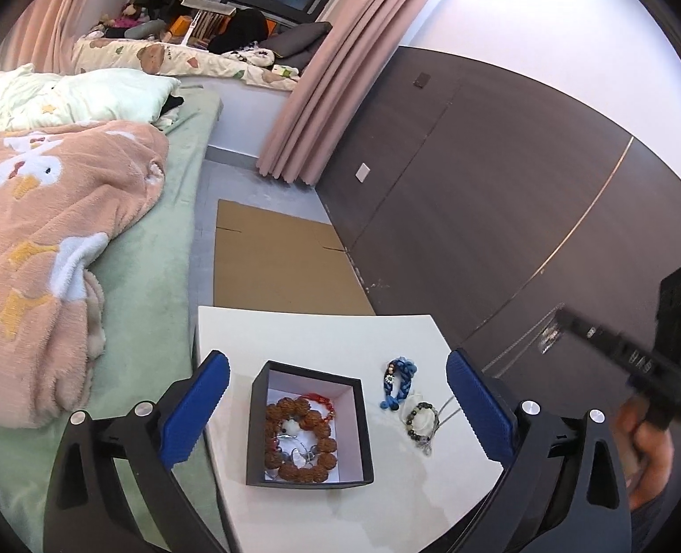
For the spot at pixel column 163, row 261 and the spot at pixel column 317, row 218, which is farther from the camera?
spot at pixel column 317, row 218

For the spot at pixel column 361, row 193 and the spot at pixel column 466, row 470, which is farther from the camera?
spot at pixel column 361, row 193

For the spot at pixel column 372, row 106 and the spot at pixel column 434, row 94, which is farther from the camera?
spot at pixel column 372, row 106

